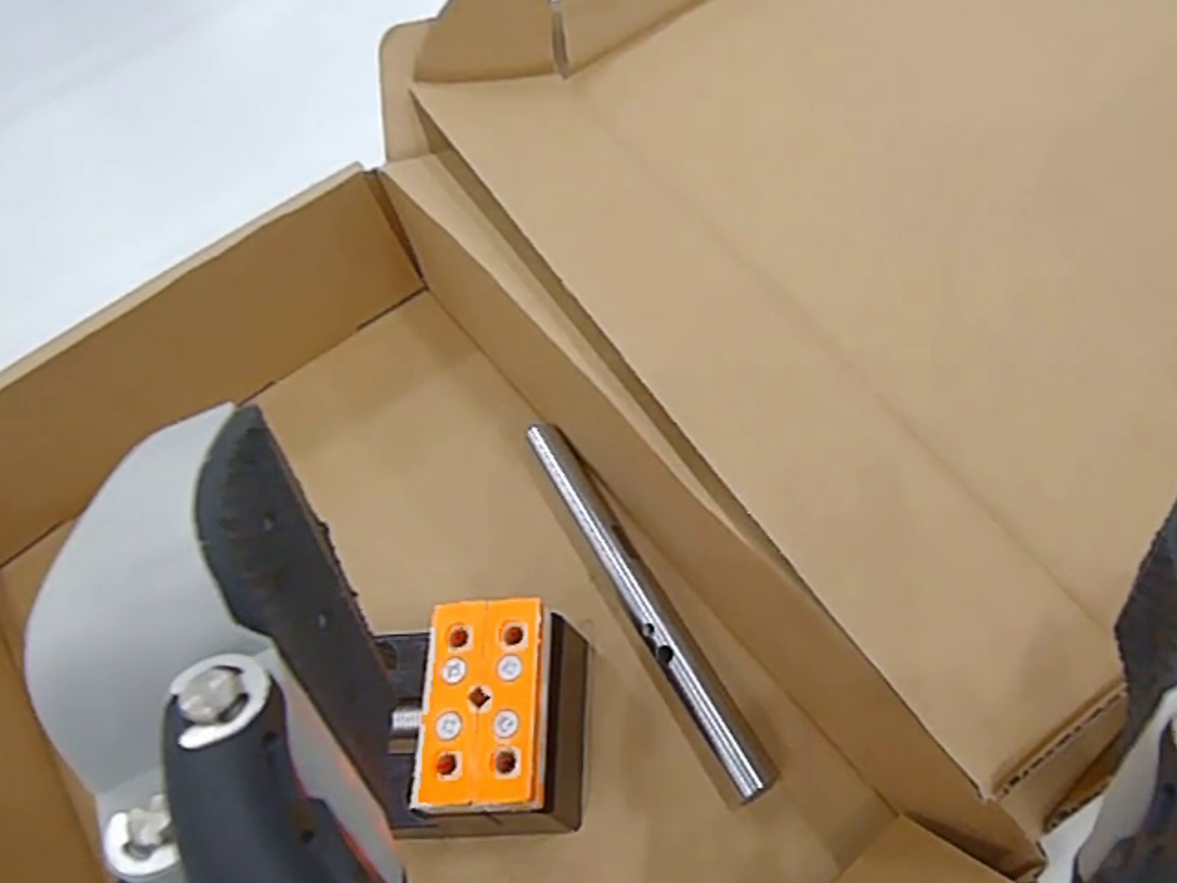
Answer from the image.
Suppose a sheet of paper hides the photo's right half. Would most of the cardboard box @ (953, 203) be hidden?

yes

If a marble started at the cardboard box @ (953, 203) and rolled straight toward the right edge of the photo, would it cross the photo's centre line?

no

